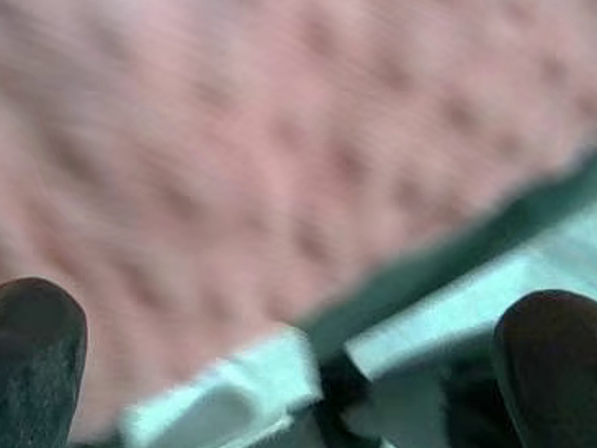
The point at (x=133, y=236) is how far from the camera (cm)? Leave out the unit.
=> 11.9
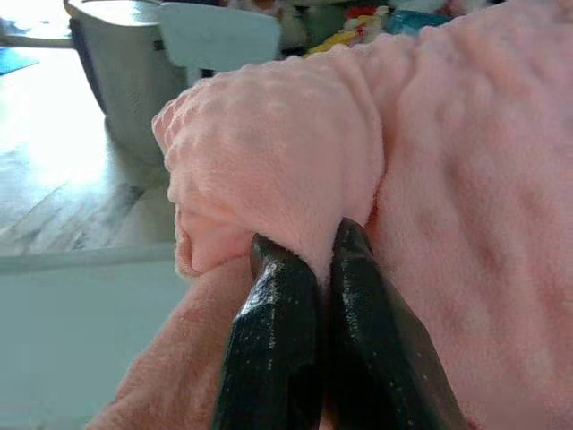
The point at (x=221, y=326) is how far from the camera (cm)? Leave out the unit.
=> 8.9
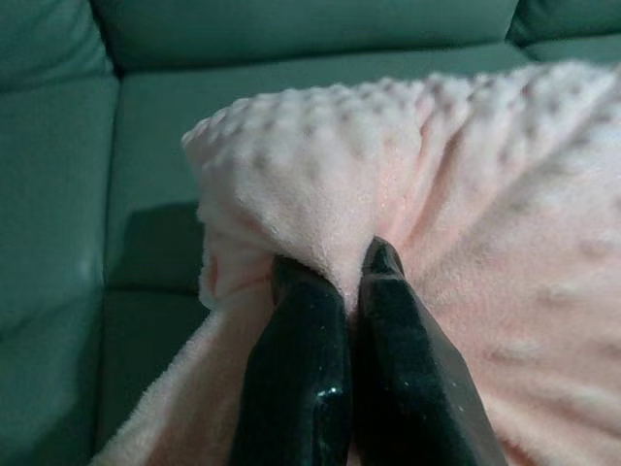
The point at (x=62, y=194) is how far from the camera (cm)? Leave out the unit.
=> 35.9
